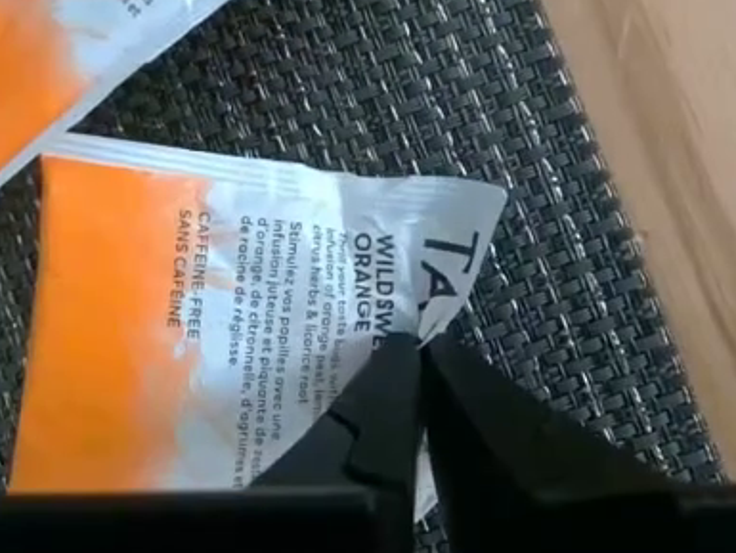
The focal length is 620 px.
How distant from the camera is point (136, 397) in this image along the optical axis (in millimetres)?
112

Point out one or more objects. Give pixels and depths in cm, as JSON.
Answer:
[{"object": "orange sachet", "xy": [224, 337], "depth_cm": 11.0}]

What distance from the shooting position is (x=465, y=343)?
0.345 ft

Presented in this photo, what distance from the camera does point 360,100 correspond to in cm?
10.4

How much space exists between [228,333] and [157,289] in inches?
0.58

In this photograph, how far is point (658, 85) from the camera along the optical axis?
0.097 m

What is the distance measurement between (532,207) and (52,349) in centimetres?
8.8

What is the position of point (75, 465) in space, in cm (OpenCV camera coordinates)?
(-5.3, 3.4, 11.4)

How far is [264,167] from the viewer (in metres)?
0.107

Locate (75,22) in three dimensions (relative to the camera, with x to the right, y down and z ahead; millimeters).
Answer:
(-50, -43, 104)

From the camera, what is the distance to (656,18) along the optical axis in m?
0.096

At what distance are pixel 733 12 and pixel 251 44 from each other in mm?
78

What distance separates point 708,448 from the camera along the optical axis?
10.1 cm

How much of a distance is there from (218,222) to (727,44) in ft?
0.287

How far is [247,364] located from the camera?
0.110 m
